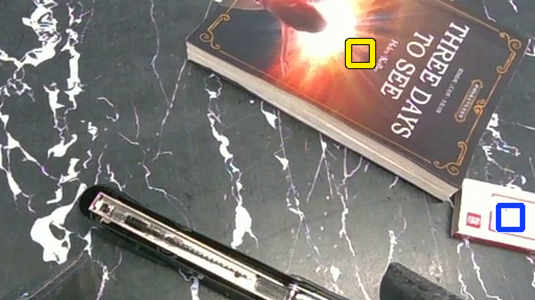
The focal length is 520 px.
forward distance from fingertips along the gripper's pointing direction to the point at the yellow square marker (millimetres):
238
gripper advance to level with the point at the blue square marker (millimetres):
128
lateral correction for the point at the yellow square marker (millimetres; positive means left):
-87
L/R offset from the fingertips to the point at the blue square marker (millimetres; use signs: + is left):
-178
